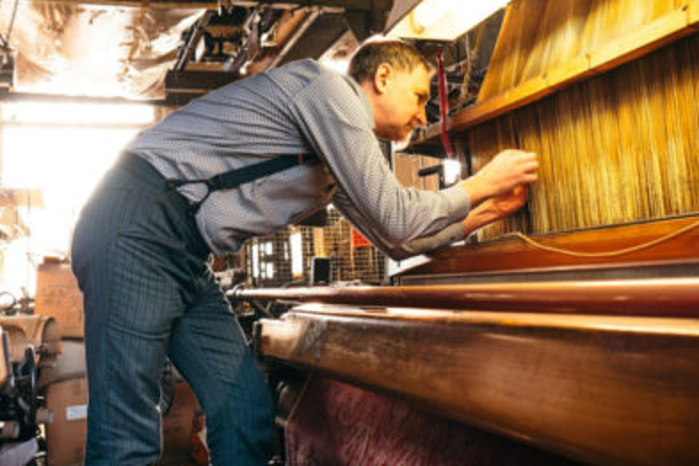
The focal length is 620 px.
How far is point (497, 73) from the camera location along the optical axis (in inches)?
78.3

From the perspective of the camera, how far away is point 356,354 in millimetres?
1052

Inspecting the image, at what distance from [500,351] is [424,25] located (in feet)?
5.20

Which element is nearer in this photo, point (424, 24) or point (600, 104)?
point (600, 104)

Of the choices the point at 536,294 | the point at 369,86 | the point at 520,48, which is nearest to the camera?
the point at 536,294

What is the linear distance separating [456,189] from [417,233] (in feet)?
0.50

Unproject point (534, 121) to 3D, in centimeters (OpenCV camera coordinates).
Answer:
(53, -32, 179)

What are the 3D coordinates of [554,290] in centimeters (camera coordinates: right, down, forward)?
(22, 6, 68)

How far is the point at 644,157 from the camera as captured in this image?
4.85 ft

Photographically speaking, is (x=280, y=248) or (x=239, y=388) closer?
(x=239, y=388)

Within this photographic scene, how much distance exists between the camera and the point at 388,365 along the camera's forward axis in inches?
36.9

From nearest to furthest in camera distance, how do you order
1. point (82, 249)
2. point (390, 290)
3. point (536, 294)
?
point (536, 294)
point (390, 290)
point (82, 249)

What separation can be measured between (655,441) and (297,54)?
4657 millimetres

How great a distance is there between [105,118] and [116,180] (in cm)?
961

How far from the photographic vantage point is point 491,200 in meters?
1.79

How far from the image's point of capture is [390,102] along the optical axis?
1.59 m

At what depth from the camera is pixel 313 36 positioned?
476 centimetres

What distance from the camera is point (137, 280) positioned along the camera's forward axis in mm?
1276

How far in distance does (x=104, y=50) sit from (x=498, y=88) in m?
2.92

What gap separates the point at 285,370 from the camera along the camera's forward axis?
1.83 m

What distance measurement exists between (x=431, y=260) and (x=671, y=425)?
58.8 inches

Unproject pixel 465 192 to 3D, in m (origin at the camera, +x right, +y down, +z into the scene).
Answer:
(0.27, -0.09, 1.44)

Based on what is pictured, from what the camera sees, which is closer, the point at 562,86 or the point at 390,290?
the point at 390,290
